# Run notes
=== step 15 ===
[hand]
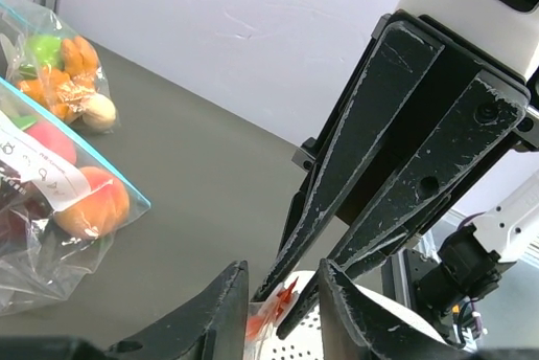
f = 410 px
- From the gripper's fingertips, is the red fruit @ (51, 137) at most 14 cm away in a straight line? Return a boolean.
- false
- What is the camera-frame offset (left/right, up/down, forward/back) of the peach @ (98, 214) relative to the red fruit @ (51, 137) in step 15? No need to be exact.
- right by 4 cm; down by 7 cm; forward by 2 cm
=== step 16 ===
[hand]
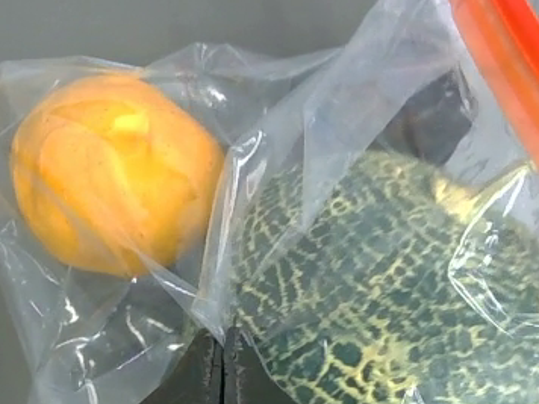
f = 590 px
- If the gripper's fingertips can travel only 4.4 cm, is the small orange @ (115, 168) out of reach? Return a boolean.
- true
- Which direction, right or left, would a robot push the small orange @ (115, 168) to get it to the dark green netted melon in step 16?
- right
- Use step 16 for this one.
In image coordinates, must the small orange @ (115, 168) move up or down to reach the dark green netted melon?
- down
